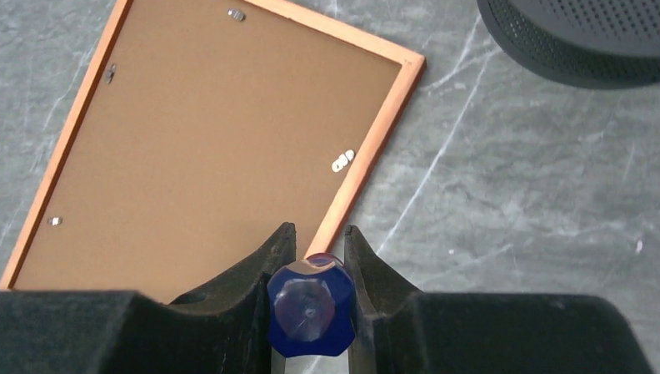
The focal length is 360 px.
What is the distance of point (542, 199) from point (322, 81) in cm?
20.8

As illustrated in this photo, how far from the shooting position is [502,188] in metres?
0.284

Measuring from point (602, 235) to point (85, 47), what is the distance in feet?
1.830

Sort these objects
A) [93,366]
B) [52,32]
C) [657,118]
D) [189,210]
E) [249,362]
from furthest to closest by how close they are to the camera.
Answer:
[52,32] > [189,210] > [657,118] > [249,362] > [93,366]

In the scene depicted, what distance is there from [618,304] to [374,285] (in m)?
0.270

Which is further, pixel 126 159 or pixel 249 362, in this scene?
pixel 126 159

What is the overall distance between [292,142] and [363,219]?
0.320 feet

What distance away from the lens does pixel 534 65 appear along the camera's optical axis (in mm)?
279

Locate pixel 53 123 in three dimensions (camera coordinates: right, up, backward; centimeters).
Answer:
(-33.7, 7.8, -44.0)

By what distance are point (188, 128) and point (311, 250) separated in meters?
0.184

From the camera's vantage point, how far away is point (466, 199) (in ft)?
0.956

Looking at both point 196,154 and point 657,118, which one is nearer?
point 657,118

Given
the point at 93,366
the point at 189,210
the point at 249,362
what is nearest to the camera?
the point at 93,366

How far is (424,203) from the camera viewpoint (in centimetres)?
30.2

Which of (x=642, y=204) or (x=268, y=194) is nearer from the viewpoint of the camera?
(x=642, y=204)

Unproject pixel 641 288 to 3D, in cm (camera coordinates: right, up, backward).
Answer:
(22.2, -7.2, -25.3)

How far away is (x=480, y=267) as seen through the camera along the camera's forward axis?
28.6 cm

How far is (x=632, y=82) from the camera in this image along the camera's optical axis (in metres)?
0.258

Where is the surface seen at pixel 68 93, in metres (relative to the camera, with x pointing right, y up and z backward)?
(-0.315, 0.112, -0.434)

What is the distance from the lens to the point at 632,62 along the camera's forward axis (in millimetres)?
255

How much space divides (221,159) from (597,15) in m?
0.317

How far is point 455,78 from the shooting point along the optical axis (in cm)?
29.8

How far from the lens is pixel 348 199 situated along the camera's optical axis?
30.4cm
